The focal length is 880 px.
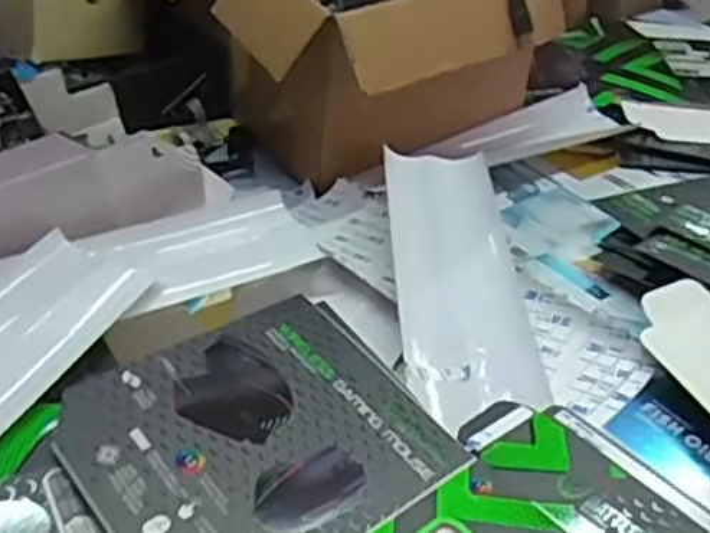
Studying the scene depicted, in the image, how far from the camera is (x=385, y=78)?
0.622 meters

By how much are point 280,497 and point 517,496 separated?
0.412 feet

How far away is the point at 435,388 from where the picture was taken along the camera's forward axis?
536mm

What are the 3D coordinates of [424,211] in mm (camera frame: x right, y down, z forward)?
(50, -40, 638)

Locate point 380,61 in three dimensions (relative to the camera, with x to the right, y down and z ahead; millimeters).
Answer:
(18, -143, 613)

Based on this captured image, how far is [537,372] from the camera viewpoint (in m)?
0.560

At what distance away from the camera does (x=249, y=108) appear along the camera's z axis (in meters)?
0.843

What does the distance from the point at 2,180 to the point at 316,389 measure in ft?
0.788

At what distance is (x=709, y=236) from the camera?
2.056 ft

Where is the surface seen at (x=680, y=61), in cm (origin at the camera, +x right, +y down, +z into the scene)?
(35.6, -22.4, 94.9)

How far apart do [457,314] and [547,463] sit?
0.422 ft

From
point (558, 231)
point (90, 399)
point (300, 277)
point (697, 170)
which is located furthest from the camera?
point (697, 170)

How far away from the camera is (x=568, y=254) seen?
68.5 centimetres

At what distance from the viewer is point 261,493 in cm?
44.6

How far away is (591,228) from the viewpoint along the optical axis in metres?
0.707

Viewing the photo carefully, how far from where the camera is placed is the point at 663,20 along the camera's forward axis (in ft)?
3.477

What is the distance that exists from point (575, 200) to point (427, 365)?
0.892 feet

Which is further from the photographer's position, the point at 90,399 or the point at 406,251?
the point at 406,251

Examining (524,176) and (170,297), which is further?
(524,176)

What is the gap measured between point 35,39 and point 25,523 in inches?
21.99

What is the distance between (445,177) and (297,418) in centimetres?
25.4

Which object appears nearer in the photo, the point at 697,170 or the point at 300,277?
the point at 300,277

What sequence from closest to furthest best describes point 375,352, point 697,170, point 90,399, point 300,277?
1. point 90,399
2. point 375,352
3. point 300,277
4. point 697,170
